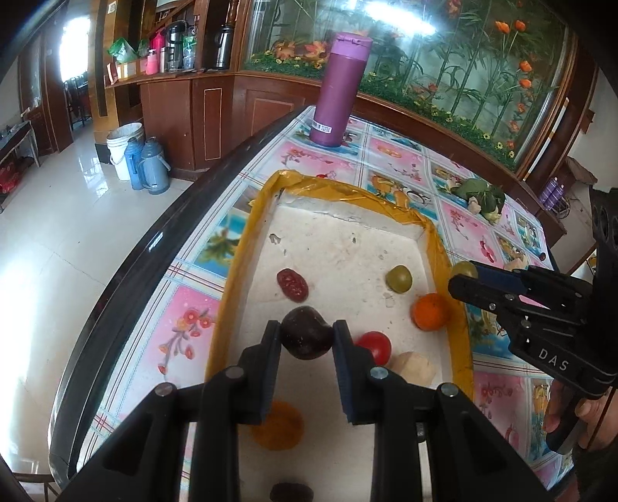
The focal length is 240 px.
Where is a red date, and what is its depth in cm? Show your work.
Location: (292, 284)
Edge pixels: (279, 271), (306, 299)
Size in pixels = √((306 - 279)² + (299 - 271)²) = 39 px
Actual size ≈ 3.1 cm
Distance = focal length · actual size / size in pixels = 240 · 3.1 / 39 = 19.1 cm
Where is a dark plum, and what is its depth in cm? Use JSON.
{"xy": [307, 338], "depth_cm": 10.6}
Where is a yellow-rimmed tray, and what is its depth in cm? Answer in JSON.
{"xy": [440, 247], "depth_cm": 22.1}
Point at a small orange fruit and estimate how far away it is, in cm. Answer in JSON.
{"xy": [277, 425], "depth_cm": 11.0}
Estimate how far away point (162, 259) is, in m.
0.187
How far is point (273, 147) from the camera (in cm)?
32.9
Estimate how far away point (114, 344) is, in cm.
13.4
